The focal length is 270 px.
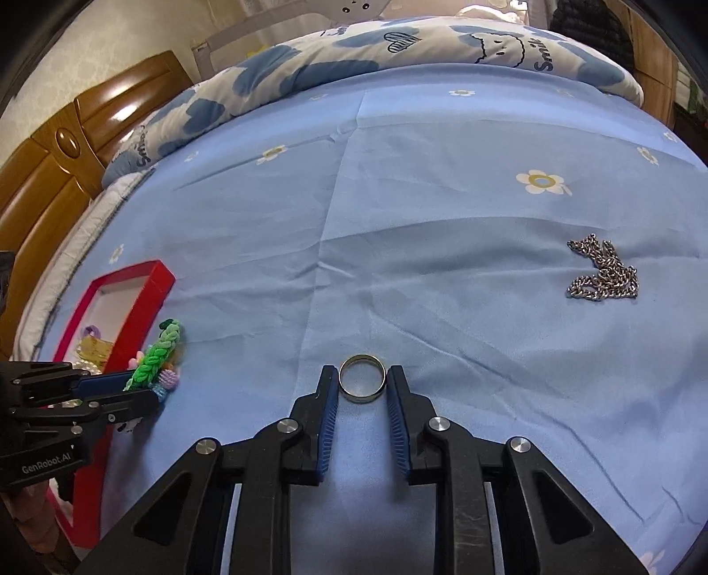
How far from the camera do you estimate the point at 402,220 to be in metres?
0.18

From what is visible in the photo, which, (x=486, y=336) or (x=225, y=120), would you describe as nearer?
(x=486, y=336)

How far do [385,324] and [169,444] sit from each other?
155 millimetres

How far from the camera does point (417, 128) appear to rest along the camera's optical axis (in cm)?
27.5

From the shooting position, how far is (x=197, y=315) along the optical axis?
18.3cm

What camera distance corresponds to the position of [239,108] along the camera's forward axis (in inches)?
22.85

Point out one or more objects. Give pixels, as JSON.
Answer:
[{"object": "bracelet", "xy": [157, 358]}, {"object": "silver chain", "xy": [604, 277]}, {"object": "gold ring", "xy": [362, 384]}, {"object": "blue-and-white quilt", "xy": [398, 53]}, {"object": "wooden headboard", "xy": [53, 159]}]

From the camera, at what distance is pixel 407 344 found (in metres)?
0.13

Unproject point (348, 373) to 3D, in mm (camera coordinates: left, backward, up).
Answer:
(6, -132, -35)

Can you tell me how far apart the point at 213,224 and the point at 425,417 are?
10.92 inches

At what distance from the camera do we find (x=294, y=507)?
3.75 inches

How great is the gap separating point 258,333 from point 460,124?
1.057 feet

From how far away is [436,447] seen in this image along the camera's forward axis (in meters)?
0.07

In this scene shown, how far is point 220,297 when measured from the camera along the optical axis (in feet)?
0.61

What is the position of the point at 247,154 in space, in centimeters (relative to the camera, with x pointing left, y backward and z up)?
(17.8, -35.8, 23.6)

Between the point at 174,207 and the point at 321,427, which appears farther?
the point at 174,207

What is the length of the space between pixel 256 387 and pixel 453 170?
22.6 cm

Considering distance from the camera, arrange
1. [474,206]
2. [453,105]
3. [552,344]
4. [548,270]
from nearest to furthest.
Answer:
[552,344] < [548,270] < [474,206] < [453,105]
